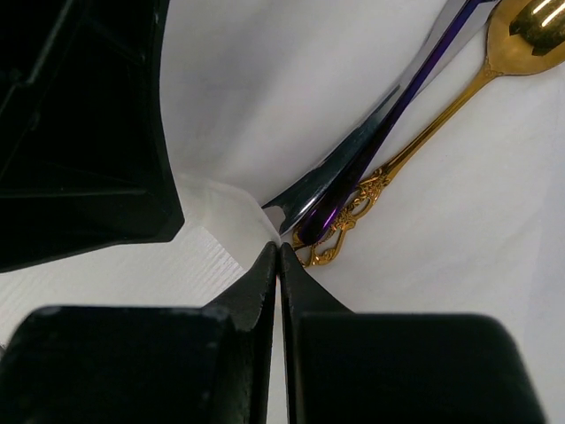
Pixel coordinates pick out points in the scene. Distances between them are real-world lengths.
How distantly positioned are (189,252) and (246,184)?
4.7 centimetres

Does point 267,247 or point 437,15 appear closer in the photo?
point 267,247

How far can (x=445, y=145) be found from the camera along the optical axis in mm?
174

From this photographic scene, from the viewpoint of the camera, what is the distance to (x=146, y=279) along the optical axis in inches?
7.31

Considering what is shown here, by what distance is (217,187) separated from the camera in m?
0.18

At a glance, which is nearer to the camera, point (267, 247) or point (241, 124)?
point (267, 247)

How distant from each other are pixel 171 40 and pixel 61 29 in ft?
0.43

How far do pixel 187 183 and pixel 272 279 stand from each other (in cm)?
9.5

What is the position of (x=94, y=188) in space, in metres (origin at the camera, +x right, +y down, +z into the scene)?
(-0.055, -0.007, 0.100)

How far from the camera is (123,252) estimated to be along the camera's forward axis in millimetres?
186

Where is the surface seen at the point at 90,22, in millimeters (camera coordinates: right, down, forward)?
(-38, -37, 68)

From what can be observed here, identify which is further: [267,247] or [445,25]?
[445,25]

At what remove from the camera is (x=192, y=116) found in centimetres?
18.0

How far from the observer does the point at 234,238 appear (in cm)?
18.1

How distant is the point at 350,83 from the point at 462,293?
0.398 ft

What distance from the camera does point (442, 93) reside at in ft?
0.56

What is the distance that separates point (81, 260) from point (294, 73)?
151 millimetres

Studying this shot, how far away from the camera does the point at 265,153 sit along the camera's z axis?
0.18 metres

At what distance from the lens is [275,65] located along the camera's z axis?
0.579 ft

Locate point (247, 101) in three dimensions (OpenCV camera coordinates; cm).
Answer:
(-1.8, -5.7, 17.8)

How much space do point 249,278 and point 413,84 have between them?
13.0 centimetres
